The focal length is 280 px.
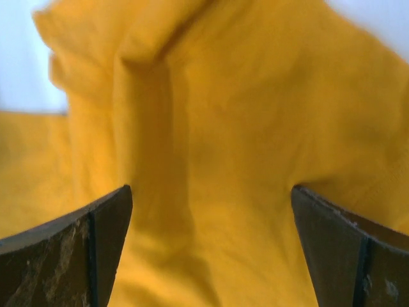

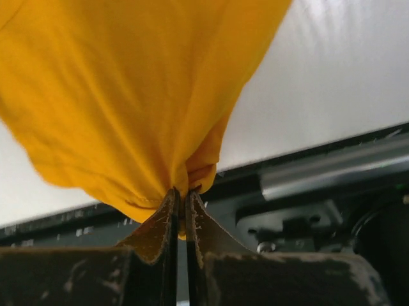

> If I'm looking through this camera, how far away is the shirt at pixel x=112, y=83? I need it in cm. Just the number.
13.9
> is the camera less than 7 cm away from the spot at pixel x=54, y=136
no
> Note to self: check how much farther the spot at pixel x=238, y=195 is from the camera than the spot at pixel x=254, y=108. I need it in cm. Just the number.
3.3
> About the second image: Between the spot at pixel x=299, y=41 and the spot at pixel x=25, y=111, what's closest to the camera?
spot at pixel x=299, y=41
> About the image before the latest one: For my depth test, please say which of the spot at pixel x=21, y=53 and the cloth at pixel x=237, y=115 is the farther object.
spot at pixel x=21, y=53
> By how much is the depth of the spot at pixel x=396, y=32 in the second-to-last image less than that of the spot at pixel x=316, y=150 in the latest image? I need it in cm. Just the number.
4.2
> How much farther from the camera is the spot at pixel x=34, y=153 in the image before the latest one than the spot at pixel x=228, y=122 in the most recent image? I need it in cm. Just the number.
9.3
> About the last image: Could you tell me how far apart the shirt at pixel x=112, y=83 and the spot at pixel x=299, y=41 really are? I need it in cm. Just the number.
9.2
